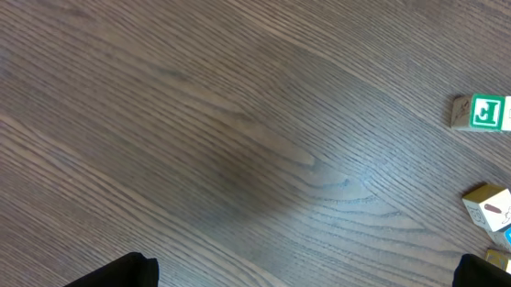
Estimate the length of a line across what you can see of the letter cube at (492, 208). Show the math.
Real span ≈ 4.2 cm
Endpoints: (481, 187), (502, 227)
Span in pixels = √((502 - 481)² + (227 - 187)²) = 45 px
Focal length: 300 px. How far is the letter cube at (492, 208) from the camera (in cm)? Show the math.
Depth = focal length × real span / span in pixels = 300 × 4.2 / 45 = 28.0 cm
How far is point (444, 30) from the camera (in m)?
0.29
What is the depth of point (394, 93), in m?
0.29
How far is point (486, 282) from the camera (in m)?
0.07
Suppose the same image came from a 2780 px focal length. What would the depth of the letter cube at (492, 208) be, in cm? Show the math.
Depth = focal length × real span / span in pixels = 2780 × 4.2 / 45 = 259.5 cm
